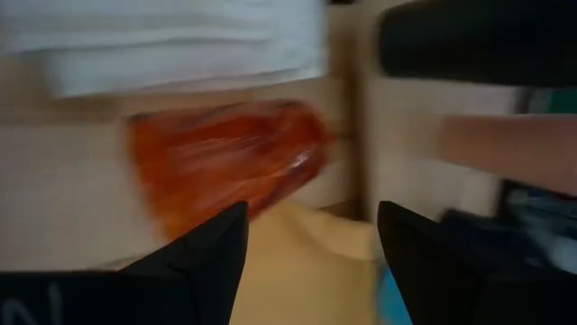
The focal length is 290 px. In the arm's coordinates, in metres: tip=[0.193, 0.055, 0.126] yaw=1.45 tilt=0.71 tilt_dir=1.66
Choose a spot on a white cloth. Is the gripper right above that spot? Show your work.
White cloth: pixel (45, 23)
Spot straight below the gripper: (214, 173)
Offset right in the image ≈ -0.066 m
Offset up in the image ≈ 0.083 m
Image right, in the arm's axes = (cos(yaw), sin(yaw)) = (cos(1.45), sin(1.45)) = (0.121, 0.993)
Image up, in the arm's axes = (-sin(yaw), cos(yaw)) = (-0.993, 0.121)
Move = offset right * image right + offset up * image up = -0.066 * (0.121, 0.993) + 0.083 * (-0.993, 0.121) = (-0.090, -0.055) m
New position = tip + move = (0.193, 0.055) + (-0.090, -0.055) = (0.103, 0.000) m
Distance to move = sqrt((-0.090)^2 + (-0.055)^2) = 0.105 m
Lined up (within 0.02 m)? 0.105 >= 0.02, so no
